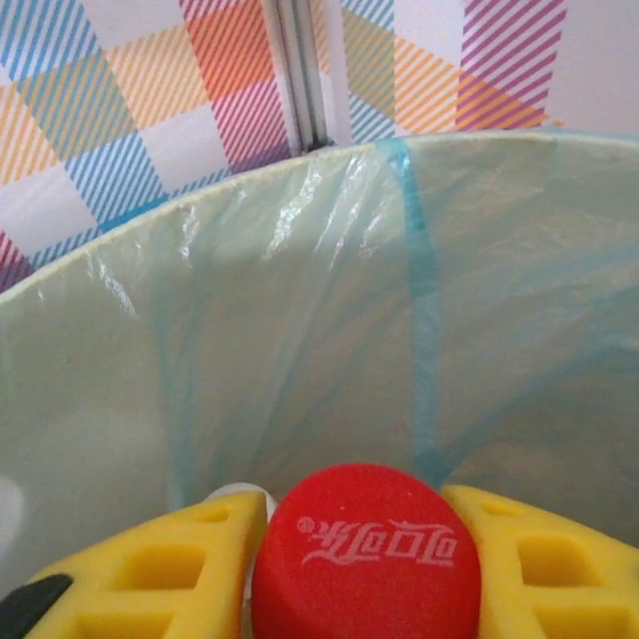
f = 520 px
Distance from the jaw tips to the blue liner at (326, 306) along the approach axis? 2.6 in along the approach axis.
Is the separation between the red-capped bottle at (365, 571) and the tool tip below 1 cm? nope
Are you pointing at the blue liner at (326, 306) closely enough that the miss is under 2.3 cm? yep
